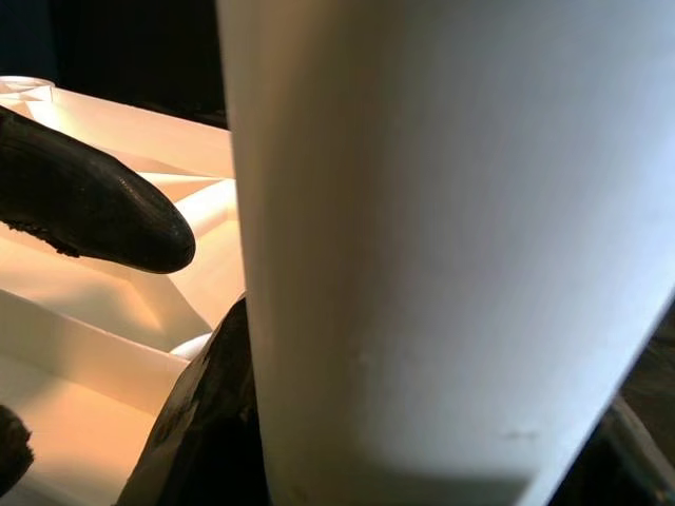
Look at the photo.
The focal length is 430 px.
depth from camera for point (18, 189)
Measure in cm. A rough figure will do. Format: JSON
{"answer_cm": 10}
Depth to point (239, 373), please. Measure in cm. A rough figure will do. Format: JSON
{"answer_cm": 6}
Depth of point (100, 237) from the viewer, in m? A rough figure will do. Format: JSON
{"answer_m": 0.10}
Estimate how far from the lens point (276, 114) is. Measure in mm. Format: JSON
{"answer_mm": 46}
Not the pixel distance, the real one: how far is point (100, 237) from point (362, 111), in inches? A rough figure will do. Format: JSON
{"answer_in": 3}
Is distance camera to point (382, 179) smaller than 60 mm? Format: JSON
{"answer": true}
